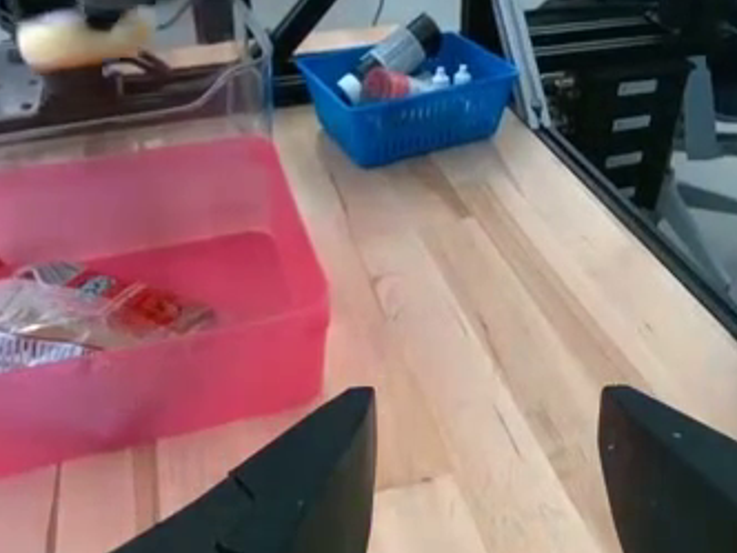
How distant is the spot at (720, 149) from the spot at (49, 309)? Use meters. 1.453 m
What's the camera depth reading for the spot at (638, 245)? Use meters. 0.467 m
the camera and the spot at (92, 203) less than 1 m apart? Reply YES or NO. YES
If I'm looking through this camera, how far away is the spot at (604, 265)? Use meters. 0.453 m
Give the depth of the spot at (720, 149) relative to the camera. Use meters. 1.475 m
